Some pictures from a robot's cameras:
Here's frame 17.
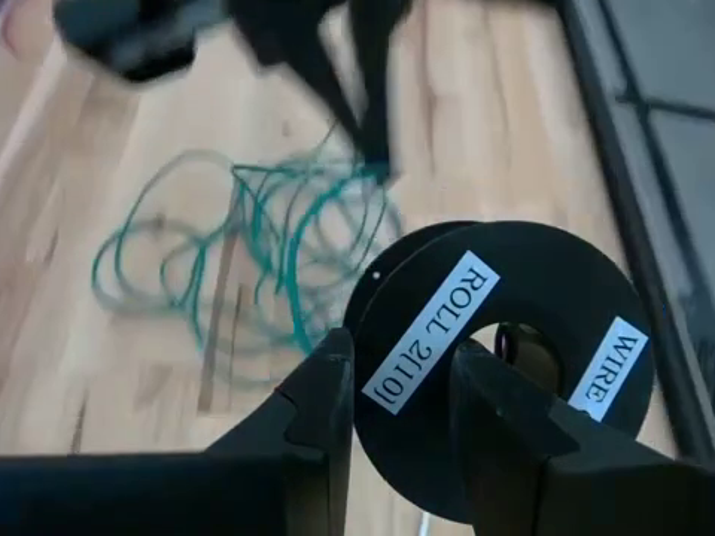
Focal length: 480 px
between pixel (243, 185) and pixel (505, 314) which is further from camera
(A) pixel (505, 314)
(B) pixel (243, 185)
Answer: B
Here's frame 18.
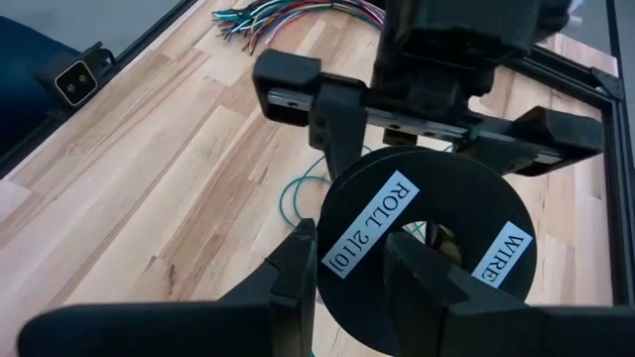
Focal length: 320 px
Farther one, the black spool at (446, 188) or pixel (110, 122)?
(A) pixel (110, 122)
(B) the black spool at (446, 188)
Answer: A
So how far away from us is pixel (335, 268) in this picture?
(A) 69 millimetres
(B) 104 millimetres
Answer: B
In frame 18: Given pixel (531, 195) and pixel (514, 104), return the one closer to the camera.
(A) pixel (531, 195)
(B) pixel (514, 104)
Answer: A
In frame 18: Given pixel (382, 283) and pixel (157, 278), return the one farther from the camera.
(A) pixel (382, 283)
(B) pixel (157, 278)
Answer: B
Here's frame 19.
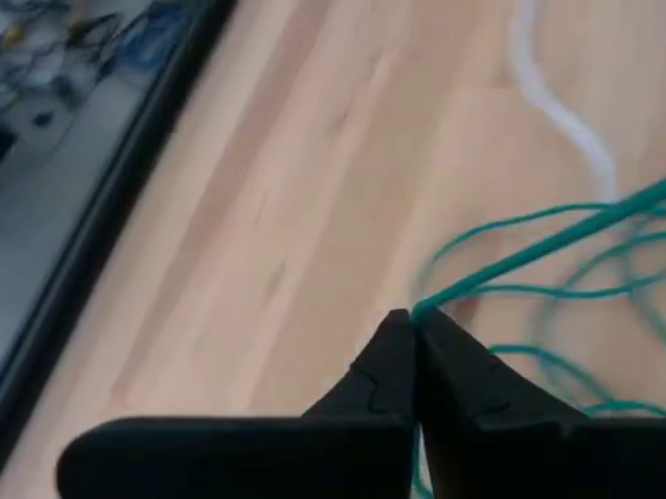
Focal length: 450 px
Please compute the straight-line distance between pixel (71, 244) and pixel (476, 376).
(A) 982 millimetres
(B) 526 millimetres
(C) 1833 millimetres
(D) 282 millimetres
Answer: D
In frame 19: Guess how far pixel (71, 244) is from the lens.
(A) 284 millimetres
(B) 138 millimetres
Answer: A
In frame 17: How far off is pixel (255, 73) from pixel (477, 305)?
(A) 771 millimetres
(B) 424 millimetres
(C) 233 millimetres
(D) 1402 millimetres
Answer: B
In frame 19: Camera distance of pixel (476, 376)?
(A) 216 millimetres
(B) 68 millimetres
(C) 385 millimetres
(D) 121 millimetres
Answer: B
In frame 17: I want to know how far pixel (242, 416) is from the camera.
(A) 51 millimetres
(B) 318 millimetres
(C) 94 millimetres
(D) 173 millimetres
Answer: B
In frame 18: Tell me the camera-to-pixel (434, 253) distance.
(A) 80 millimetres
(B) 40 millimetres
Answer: A
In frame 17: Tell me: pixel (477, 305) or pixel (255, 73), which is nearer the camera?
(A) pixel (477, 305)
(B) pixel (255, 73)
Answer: A
